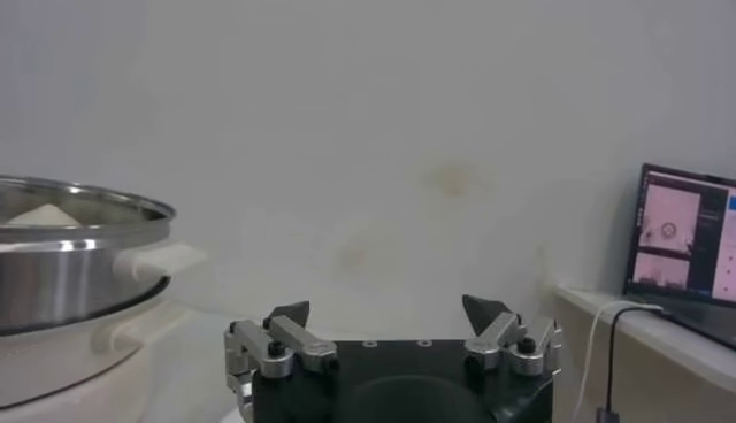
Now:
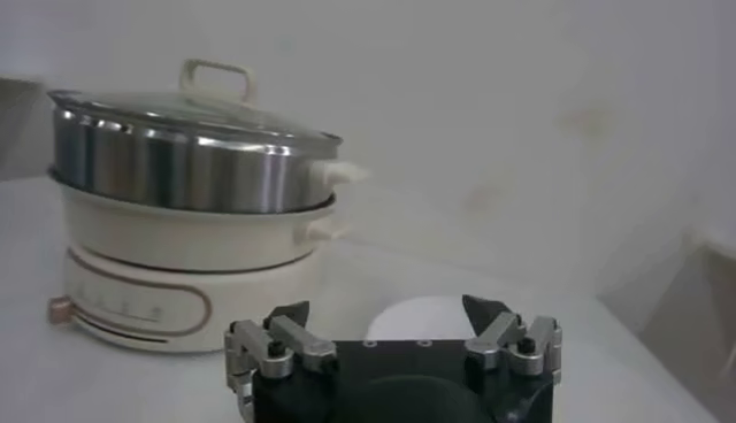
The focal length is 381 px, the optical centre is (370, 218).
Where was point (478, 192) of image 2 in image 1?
[354, 251]
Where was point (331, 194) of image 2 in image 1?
[162, 279]
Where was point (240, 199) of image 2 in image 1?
[9, 312]
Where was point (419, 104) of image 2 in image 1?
[289, 163]
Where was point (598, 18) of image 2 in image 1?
[450, 90]
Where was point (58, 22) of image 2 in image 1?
out of view
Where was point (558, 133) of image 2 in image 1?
[424, 193]
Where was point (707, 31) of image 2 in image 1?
[535, 107]
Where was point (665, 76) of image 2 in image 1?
[508, 142]
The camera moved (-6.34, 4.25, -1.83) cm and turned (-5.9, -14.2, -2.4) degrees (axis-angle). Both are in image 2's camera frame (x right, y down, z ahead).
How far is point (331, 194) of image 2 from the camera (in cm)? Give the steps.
Match in image 1: (162, 279)
Lens distortion: small
Without the rotation = (162, 279) rotated by (5.9, 14.2, 2.4) degrees = (272, 229)
Parallax in x = 272 - 331 = -59 px
Pixels from centre = 272 - 370 = -98 px
Depth = (focal length * move right - pixels from centre * move ahead) / parallax = (381 * (-6.34) - (-98) * (-1.83)) / (-59) = (-2415.54 - 179.34) / (-59) = -2594.88 / (-59) = 44.0 cm
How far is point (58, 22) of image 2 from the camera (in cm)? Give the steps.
Match in image 1: out of view, so can't triangulate
Depth ~ 81.1 cm
